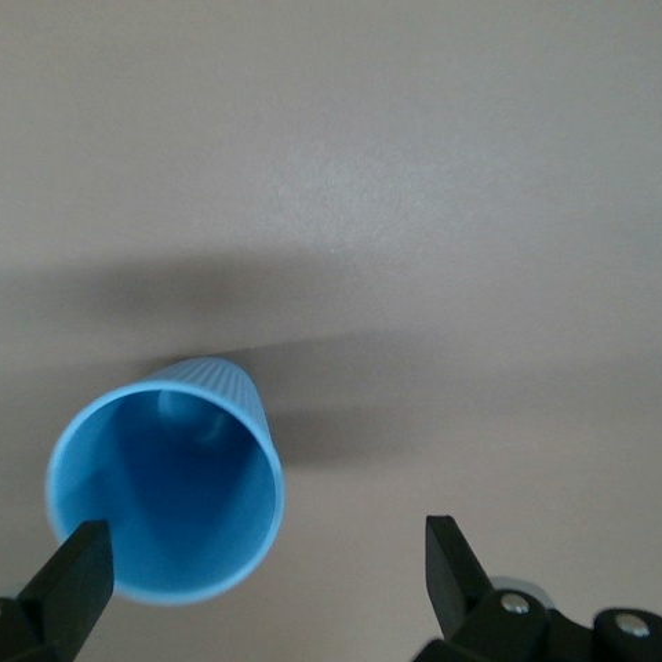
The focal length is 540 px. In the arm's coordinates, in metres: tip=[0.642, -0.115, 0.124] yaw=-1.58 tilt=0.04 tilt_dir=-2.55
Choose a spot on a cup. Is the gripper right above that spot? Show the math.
Cup: pixel (168, 488)
Spot straight below the gripper: (271, 485)
Error right in the picture ≈ -0.051 m
Error up in the picture ≈ -0.026 m
Picture right, in the arm's axes = (cos(yaw), sin(yaw)) = (cos(-1.58), sin(-1.58)) = (-0.009, -1.000)
Picture up, in the arm's axes = (-sin(yaw), cos(yaw)) = (1.000, -0.009)
Move = error right · picture right + error up · picture up = -0.051 · (-0.009, -1.000) + (-0.026) · (1.000, -0.009) = (-0.026, 0.051) m
Goal = tip + move = (0.642, -0.115) + (-0.026, 0.051) = (0.616, -0.064) m
Length of the move = √((-0.026)² + 0.051²) = 0.057 m
Lined up (within 0.02 m)? 0.057 ≥ 0.02, so no
